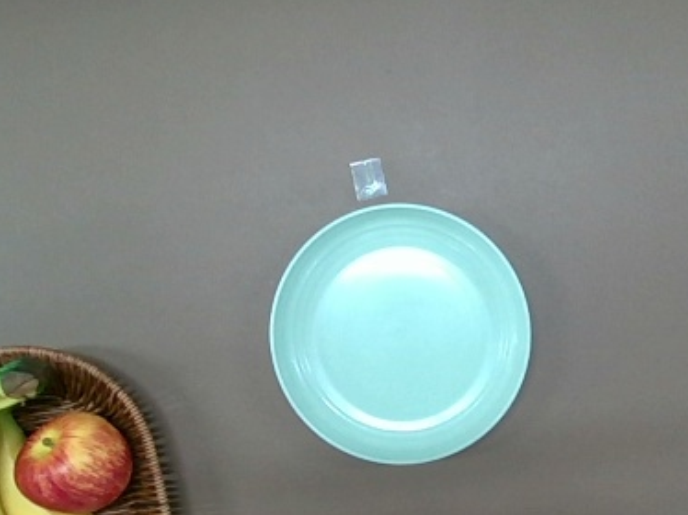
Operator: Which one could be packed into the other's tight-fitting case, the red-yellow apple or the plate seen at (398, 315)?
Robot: the red-yellow apple
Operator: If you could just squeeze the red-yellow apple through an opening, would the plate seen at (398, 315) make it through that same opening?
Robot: no
